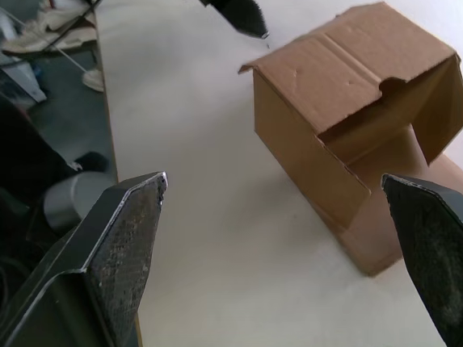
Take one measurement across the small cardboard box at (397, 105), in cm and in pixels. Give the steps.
Actual size ≈ 12.7 cm
Opposite edges: (295, 181), (459, 60)
Size in the image = sqrt((459 - 295)^2 + (181 - 60)^2) = 204 px
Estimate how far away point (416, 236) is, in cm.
8.2
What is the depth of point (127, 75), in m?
0.306
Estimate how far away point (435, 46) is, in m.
0.195
